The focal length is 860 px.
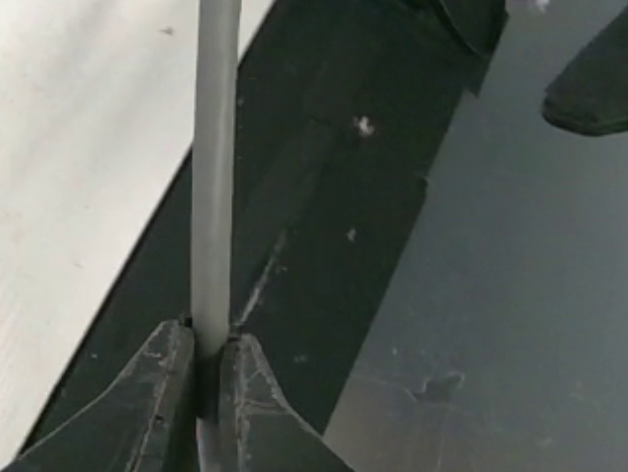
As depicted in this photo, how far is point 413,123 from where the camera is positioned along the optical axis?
48.3 cm

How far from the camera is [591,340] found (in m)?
0.567

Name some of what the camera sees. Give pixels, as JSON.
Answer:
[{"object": "grey cable", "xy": [220, 60]}]

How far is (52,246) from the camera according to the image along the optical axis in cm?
35.5

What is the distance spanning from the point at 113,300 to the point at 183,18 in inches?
5.39

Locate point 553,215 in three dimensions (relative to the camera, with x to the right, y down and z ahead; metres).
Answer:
(0.149, -0.013, 0.555)

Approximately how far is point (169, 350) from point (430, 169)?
1.231 ft

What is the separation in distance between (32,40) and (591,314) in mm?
389

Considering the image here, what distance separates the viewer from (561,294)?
0.554 metres

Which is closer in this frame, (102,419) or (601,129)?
(102,419)

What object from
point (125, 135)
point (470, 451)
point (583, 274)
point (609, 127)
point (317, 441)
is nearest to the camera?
point (317, 441)

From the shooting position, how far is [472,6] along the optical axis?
20.32 inches

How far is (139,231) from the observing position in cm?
38.0

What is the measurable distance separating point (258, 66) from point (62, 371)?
0.580ft

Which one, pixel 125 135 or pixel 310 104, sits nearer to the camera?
pixel 125 135

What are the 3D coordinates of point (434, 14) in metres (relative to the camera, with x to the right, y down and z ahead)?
(0.068, -0.126, 0.500)

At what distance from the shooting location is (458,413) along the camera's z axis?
0.490 meters

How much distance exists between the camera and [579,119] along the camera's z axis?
0.160 m
